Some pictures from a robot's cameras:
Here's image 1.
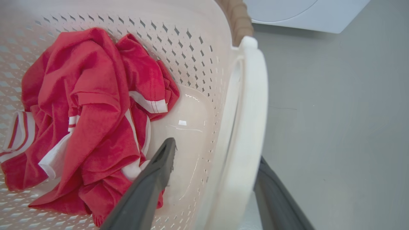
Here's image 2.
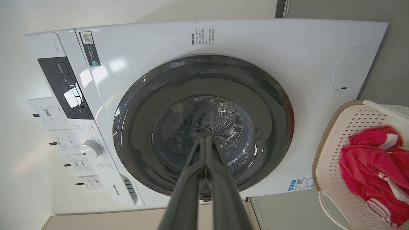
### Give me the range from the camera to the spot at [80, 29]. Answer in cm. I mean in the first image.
About 15.1 cm.

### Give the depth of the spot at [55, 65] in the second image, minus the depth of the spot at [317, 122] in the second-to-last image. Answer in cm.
14.2 cm.

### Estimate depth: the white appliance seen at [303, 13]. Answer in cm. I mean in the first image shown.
About 15.2 cm.

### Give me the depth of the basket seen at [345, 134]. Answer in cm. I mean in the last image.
About 38.9 cm.

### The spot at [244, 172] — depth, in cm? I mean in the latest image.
About 50.7 cm.

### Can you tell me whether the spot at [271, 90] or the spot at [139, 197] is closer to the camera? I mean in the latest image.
The spot at [271, 90].

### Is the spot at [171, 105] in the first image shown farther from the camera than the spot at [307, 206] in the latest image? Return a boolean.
False

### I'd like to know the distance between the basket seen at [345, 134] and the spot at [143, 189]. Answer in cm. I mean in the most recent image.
About 63.5 cm.

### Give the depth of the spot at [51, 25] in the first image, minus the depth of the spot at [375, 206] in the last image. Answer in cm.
-20.2 cm.

